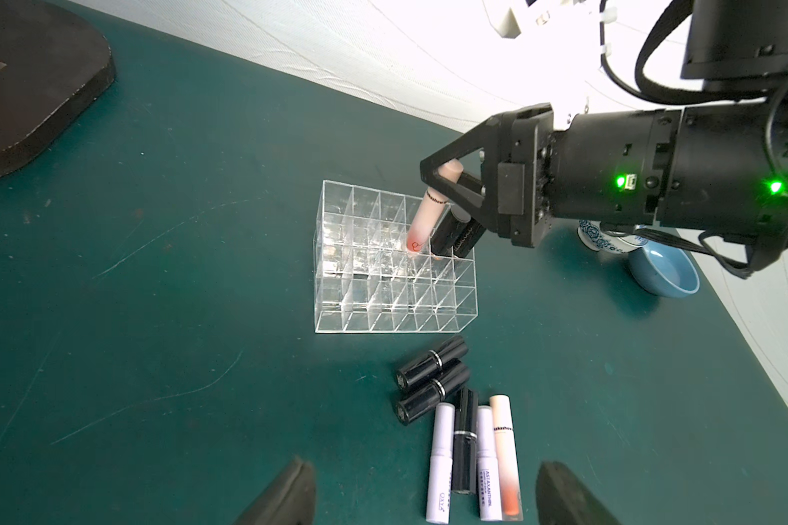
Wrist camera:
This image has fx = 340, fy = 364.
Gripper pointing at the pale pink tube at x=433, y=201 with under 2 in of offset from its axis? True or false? True
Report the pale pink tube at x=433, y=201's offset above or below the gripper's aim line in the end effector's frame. Up 1.2 in
